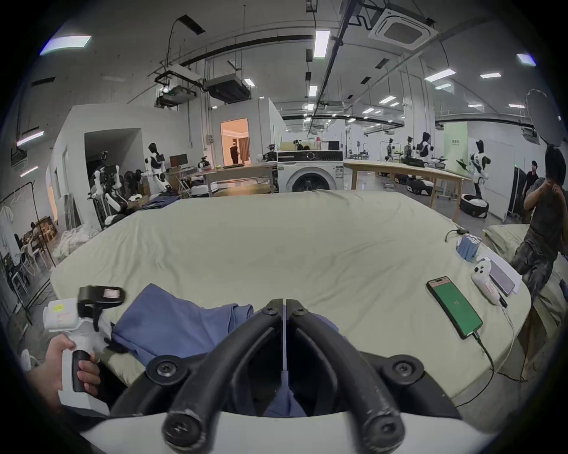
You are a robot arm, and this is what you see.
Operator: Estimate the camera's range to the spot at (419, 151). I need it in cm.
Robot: around 291 centimetres
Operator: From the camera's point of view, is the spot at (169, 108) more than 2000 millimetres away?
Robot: yes
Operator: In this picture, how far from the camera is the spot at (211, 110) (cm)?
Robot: around 515 centimetres
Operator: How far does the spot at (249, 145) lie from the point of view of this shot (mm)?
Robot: around 5820 millimetres
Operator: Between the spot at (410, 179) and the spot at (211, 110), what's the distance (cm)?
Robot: around 709 centimetres
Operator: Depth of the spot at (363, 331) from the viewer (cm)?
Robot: around 21 centimetres
